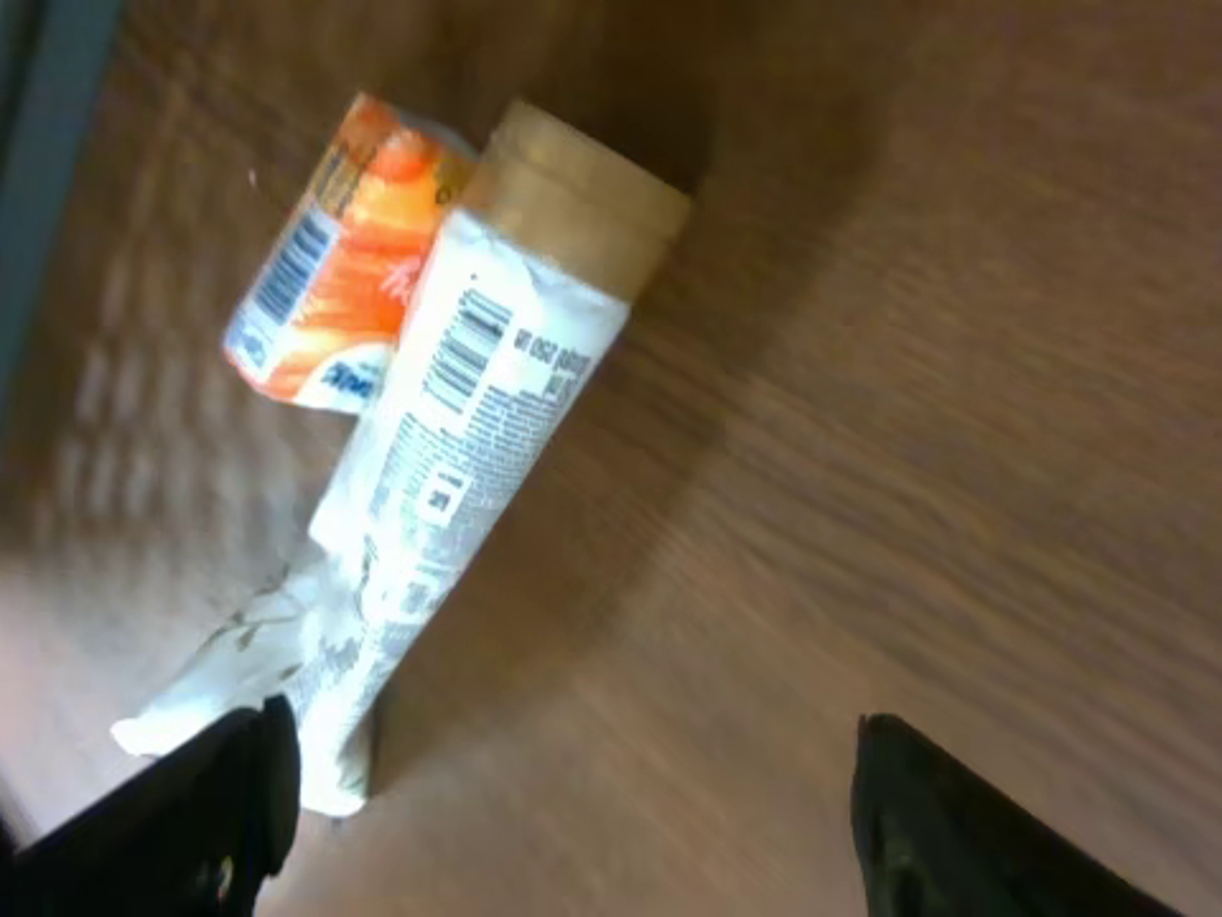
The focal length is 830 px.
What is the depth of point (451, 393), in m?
0.183
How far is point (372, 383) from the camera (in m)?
0.220
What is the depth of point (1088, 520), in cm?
16.2
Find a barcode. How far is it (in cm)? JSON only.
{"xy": [479, 322], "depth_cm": 17.9}
